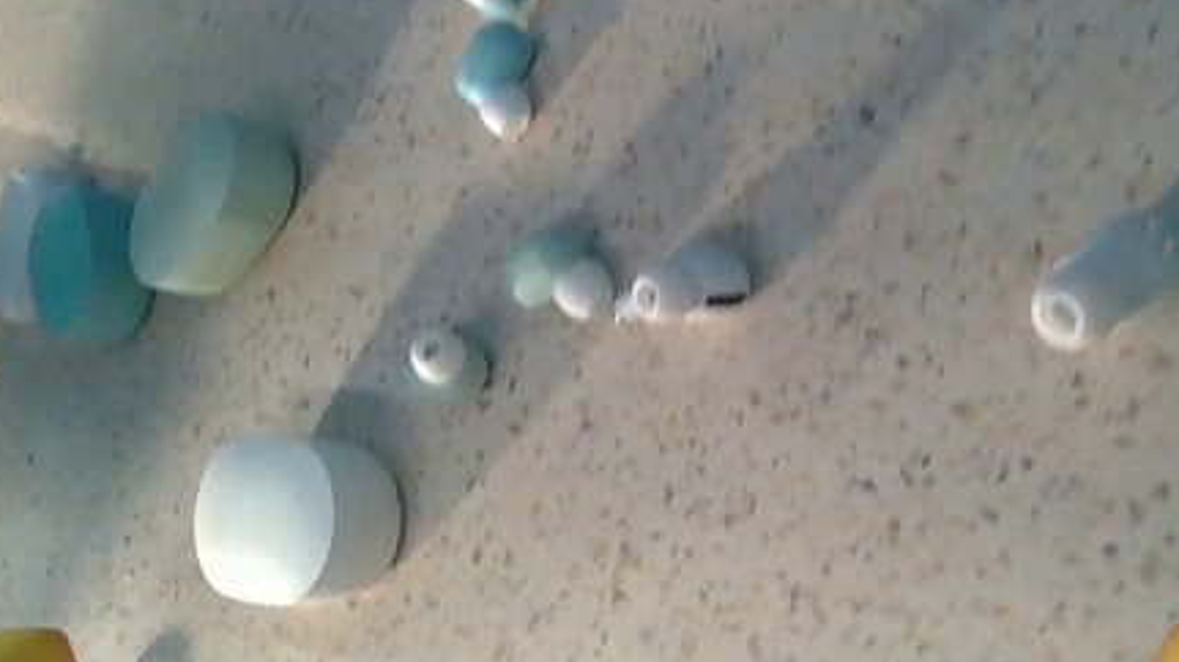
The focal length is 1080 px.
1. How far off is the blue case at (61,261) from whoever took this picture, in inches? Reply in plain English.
Seen from the camera, the blue case at (61,261) lies at a depth of 13.9 inches.
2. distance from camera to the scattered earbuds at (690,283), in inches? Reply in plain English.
From where the picture was taken, the scattered earbuds at (690,283) is about 8.0 inches away.
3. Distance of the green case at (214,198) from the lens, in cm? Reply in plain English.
In camera coordinates, the green case at (214,198) has a depth of 29.9 centimetres.
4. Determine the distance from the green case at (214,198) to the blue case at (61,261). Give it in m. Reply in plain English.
As the crow flies, the green case at (214,198) to the blue case at (61,261) is 0.090 metres.
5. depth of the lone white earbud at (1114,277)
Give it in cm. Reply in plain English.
In this image, the depth of the lone white earbud at (1114,277) is roughly 15.4 centimetres.
